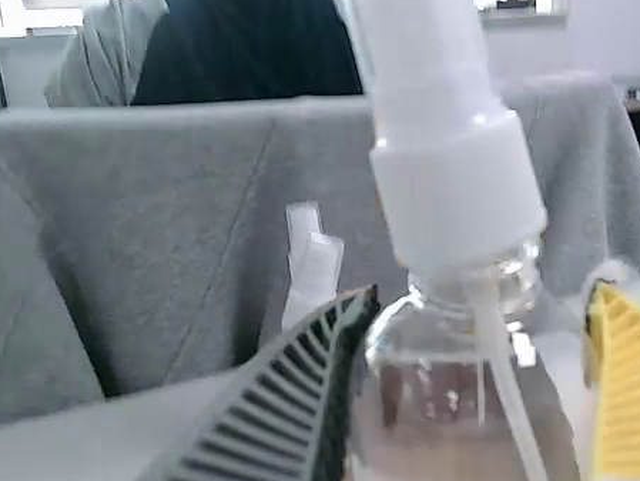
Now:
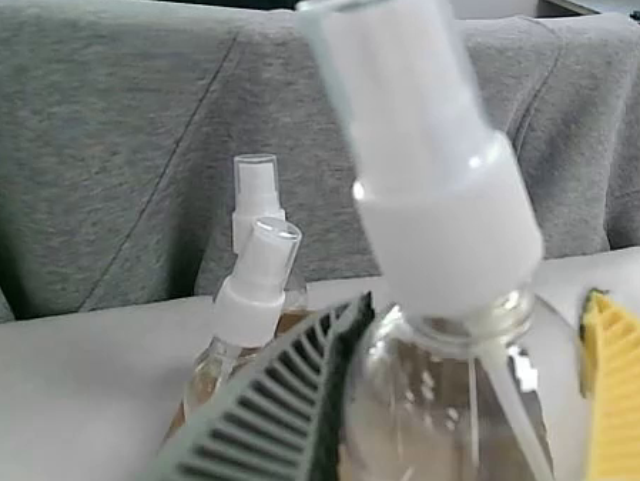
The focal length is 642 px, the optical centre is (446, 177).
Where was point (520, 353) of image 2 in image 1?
moved
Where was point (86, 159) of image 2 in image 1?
[163, 242]
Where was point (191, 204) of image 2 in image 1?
[250, 272]
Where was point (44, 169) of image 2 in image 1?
[130, 254]
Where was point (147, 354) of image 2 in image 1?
hidden
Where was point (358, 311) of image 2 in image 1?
on the gripper
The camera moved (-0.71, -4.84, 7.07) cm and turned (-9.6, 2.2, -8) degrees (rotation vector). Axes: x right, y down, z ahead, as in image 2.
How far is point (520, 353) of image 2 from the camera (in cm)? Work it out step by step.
Same point in image 1: it moved, so can't triangulate
Depth by eye ≈ 9.7 cm
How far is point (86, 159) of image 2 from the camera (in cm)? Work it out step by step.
Same point in image 1: (163, 242)
Lens distortion: small
Without the rotation = (163, 242) rotated by (9.6, -2.2, 8) degrees = (133, 92)
Shift in y = 92 − 159 = -67 px
Pixels from centre = 92 − 177 = -85 px
Depth = (focal length × move down − pixels from centre × move ahead) ÷ shift = (642 × (-4.84) − (-85) × 7.07) ÷ (-67) = (-3107.28 − (-600.95)) ÷ (-67) = -2506.33 ÷ (-67) = 37.4 cm
